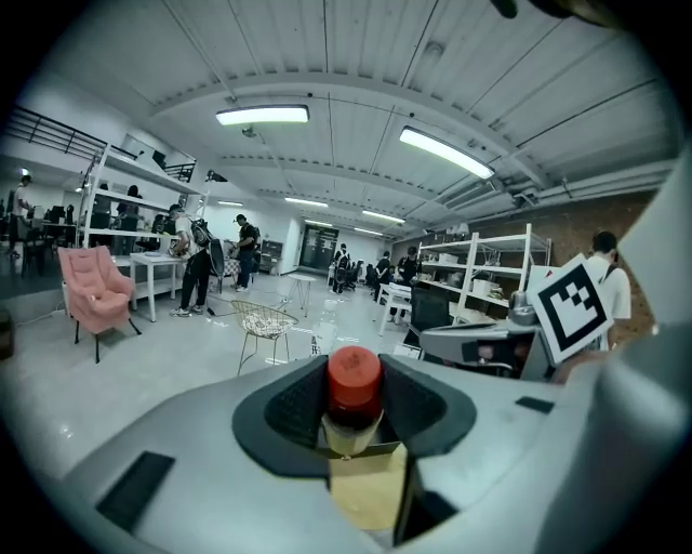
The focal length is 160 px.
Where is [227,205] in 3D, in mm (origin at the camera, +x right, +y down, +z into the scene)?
(-4131, -2421, 4602)

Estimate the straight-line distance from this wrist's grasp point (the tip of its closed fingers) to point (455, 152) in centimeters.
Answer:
219.5

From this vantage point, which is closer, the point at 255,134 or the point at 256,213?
the point at 255,134

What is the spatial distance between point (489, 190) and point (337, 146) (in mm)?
2509

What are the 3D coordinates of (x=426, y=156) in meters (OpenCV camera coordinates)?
(1.194, -1.821, 2.027)

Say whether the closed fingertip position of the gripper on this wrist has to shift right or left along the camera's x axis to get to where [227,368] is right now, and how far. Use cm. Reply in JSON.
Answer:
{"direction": "left", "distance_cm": 112.9}

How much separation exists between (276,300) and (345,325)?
1569mm

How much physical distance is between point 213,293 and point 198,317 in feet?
3.517

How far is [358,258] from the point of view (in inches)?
195.25

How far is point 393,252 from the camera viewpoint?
16.117 feet

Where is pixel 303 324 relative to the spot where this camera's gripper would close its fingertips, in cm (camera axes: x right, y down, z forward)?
(-73.0, 72.8, 240.9)

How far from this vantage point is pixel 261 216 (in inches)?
187.81

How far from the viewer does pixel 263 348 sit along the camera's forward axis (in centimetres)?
162.0

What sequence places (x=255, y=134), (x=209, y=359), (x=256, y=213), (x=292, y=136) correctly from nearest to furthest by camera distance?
(x=209, y=359) < (x=255, y=134) < (x=292, y=136) < (x=256, y=213)

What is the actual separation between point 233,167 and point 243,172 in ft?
1.688

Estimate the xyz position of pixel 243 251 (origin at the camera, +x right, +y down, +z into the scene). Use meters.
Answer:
(-2.269, -0.522, 3.184)

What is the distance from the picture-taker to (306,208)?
15.275ft

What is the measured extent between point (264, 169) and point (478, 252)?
5046 mm

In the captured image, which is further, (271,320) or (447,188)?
(447,188)

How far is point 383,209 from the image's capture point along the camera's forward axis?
4.457m

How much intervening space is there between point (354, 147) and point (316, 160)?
91.4cm

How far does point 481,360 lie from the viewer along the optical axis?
113 millimetres

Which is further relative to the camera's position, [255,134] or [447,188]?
[447,188]

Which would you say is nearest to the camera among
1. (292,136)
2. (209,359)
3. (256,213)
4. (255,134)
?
(209,359)

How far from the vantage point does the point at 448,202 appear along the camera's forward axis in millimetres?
2954

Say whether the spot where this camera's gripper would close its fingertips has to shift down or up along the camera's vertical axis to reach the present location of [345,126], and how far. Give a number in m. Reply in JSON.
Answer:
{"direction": "up", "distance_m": 2.101}

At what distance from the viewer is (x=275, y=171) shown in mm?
3310
